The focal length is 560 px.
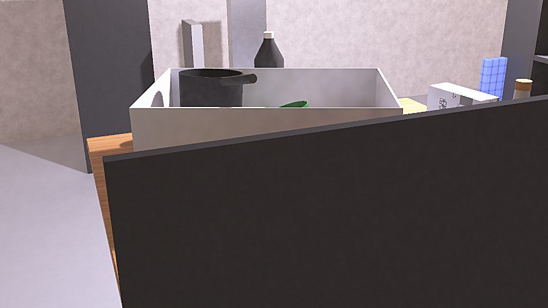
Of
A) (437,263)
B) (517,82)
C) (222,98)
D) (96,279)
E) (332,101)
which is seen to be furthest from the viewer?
(96,279)

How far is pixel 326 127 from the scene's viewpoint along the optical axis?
0.723 m

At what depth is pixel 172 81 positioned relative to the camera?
1.606 metres

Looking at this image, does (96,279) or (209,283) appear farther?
(96,279)

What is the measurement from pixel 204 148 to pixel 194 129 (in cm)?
59.0

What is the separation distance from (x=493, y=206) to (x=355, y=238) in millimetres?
246

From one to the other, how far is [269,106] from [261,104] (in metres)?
0.023

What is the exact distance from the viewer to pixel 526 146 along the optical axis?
0.853 metres

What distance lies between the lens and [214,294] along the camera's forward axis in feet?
2.408

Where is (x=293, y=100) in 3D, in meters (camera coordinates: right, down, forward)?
(0.058, -0.155, 1.611)

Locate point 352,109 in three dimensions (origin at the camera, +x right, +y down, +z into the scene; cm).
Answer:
(17.1, -9.6, 120.5)

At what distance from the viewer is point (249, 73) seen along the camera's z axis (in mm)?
1587

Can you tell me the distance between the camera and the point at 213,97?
4.584 ft

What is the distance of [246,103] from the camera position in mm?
1621

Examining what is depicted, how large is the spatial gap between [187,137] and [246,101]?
1.335 feet

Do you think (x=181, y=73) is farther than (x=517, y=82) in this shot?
Yes

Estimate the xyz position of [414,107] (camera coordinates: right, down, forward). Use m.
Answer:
(0.500, -0.166, 1.968)

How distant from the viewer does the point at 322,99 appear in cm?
160.6

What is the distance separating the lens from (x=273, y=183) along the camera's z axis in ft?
2.326

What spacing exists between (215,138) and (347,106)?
1.683 ft

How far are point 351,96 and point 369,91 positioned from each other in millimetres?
52

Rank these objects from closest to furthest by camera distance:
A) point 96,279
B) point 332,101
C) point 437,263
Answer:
point 437,263 < point 332,101 < point 96,279

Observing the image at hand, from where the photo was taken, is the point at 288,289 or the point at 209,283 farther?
the point at 288,289
